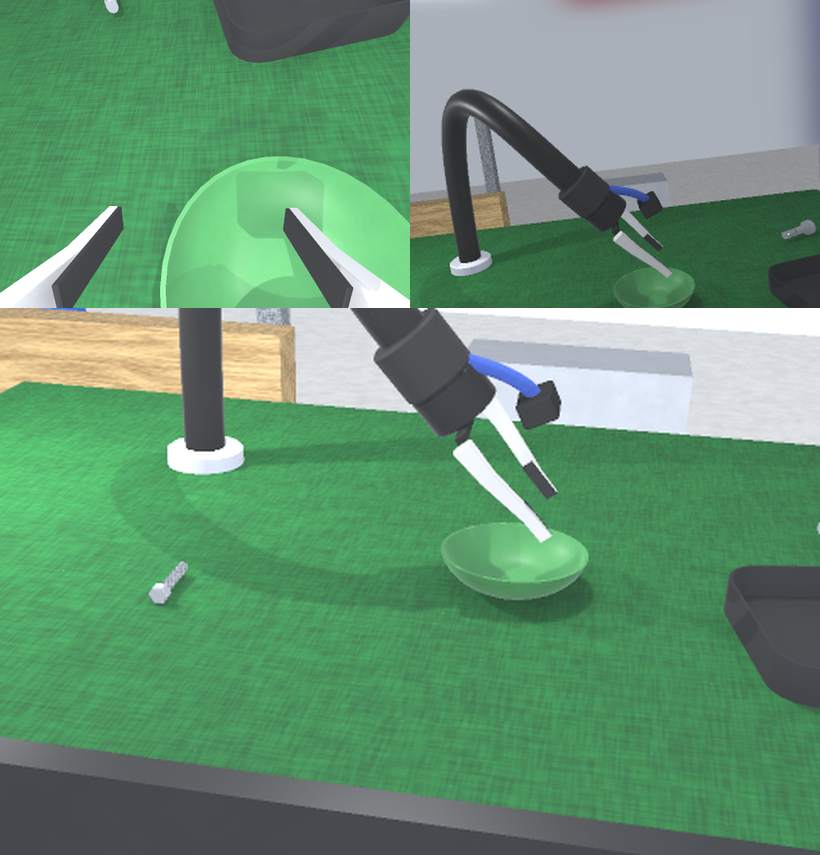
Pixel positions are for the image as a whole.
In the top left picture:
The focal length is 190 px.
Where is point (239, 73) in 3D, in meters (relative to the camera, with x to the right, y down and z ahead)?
(0.037, -0.085, 0.204)

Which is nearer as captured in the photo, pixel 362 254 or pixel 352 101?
pixel 362 254

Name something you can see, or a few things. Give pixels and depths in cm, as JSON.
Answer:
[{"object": "bowl", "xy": [253, 247], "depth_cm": 13.1}]

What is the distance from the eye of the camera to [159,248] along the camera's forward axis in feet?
0.466

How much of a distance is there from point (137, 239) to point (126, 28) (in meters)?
0.266

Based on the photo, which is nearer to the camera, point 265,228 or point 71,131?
point 265,228

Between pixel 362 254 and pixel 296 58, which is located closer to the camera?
pixel 362 254

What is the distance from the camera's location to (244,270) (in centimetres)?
12.6

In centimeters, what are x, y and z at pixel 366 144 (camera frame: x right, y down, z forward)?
(13.0, -0.7, 15.6)

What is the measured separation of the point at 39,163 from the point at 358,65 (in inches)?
12.76

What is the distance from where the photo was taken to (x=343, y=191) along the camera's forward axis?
119mm

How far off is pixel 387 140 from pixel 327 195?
82 mm

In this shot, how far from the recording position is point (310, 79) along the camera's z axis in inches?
7.48

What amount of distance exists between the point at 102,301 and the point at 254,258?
107 mm

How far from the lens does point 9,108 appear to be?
0.735 ft

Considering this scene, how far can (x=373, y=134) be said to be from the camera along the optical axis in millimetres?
158

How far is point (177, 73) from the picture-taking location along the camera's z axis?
214mm

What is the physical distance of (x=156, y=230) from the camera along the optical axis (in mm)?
147
